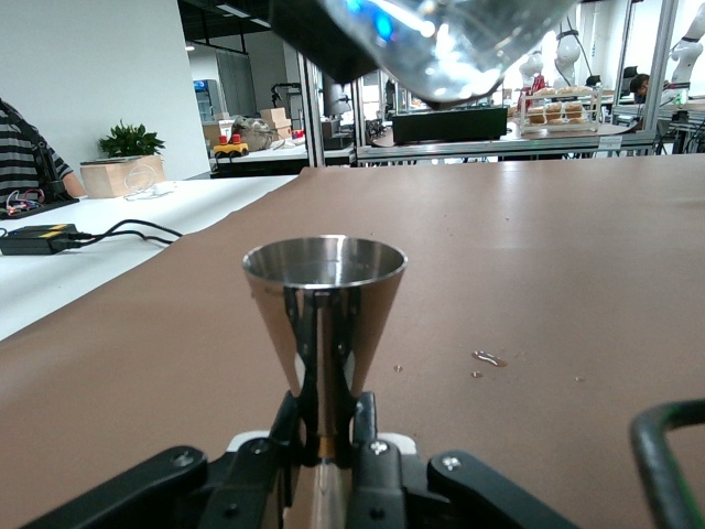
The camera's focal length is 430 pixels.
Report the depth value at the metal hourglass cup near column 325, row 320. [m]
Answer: 0.103 m
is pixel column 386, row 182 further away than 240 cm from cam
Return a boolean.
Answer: False
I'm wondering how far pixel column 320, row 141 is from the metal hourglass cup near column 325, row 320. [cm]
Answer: 129.6 cm
